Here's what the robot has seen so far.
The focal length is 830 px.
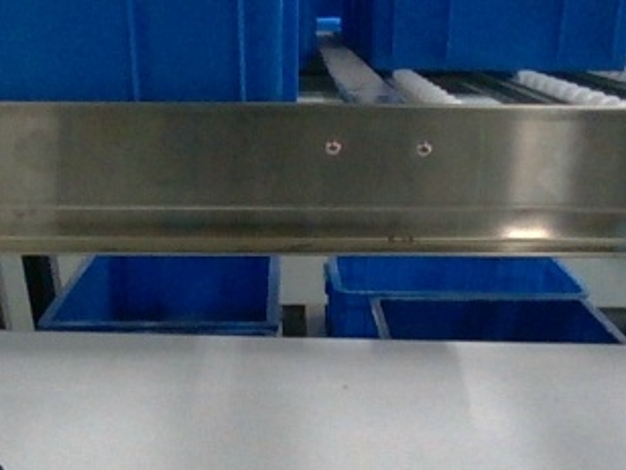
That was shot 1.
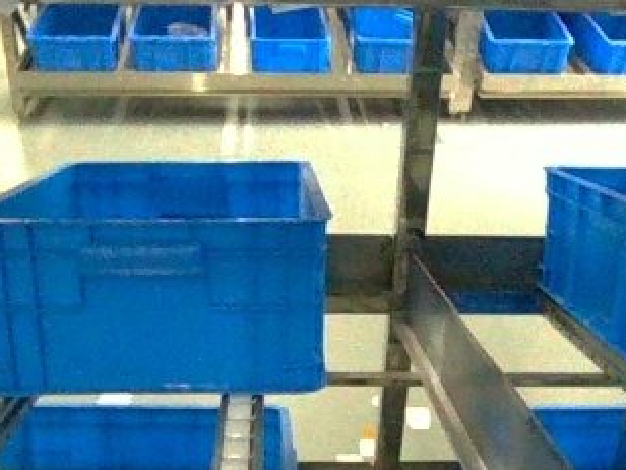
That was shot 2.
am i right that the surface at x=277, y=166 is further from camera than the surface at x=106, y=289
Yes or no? Yes.
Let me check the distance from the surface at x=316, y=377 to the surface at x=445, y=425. Roughly 5.6 in.
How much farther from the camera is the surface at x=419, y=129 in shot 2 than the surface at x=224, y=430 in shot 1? 20.7 in.
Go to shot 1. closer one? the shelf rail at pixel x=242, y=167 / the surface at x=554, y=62 The shelf rail at pixel x=242, y=167.
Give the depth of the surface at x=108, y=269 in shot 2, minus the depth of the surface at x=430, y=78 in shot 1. -12.9 in.
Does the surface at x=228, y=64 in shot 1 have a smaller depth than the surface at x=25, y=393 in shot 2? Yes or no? Yes.
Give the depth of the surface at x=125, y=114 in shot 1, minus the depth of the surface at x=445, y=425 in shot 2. -10.5 in.
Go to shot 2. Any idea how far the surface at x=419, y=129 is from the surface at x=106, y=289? Roughly 19.2 in.
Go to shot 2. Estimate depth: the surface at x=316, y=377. Roughly 29.1 in.
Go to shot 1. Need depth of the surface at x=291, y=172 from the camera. Roughly 20.8 in.
